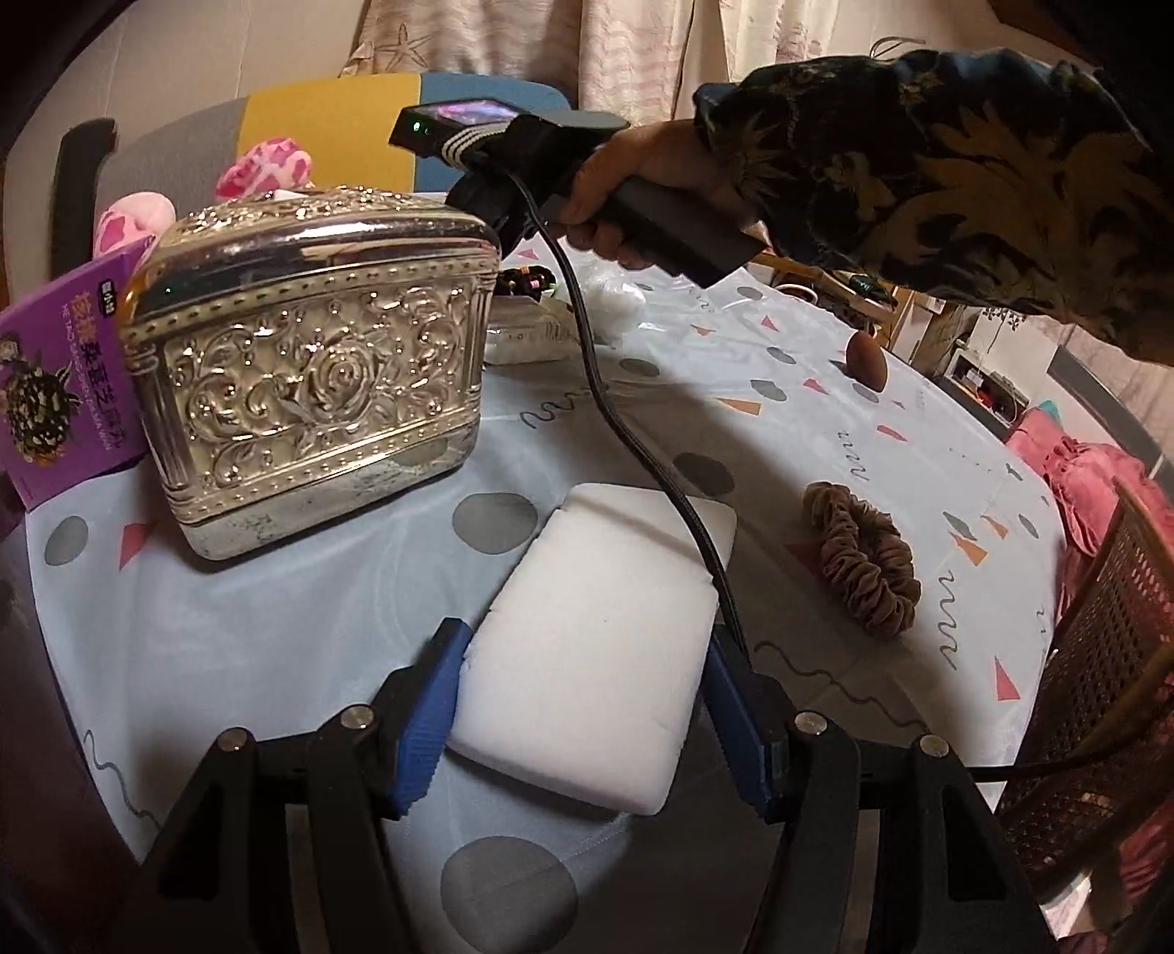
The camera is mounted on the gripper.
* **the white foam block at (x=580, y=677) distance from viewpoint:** 4.0 inches
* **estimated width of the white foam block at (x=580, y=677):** 2.3 inches
